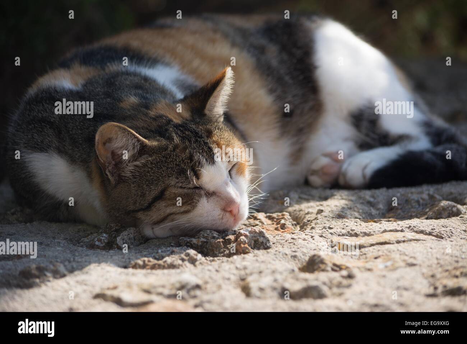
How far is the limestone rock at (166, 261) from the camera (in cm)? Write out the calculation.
Edges: (128, 268), (201, 255)
Actual size: about 5.6 cm
Size in the image = sqrt((201 - 128)^2 + (268 - 255)^2) = 74 px
Focal length: about 1350 px
Depth = focal length * actual size / size in the image = 1350 * 5.6 / 74 = 102.2 cm
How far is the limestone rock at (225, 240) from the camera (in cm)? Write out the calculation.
Edges: (181, 245), (269, 239)
Actual size: about 7.0 cm
Size in the image = sqrt((269 - 181)^2 + (245 - 239)^2) = 88 px
Depth = focal length * actual size / size in the image = 1350 * 7.0 / 88 = 107.4 cm
